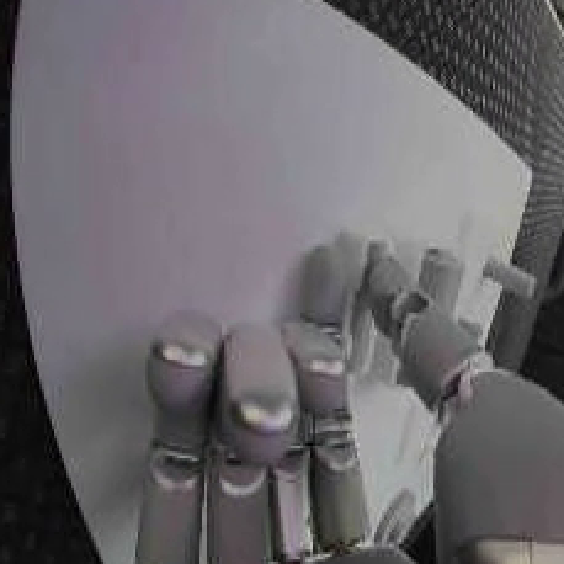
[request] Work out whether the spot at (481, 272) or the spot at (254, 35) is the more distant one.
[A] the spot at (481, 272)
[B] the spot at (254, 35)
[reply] A
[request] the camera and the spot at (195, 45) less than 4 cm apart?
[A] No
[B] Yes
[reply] A
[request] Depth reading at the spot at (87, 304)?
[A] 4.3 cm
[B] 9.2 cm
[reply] B
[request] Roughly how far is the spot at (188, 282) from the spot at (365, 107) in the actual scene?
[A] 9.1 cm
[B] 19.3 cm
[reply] A
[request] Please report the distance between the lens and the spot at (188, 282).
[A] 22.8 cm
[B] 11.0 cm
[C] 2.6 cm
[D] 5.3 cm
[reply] B
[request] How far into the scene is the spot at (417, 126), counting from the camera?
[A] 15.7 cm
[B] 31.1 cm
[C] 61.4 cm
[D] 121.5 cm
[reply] A
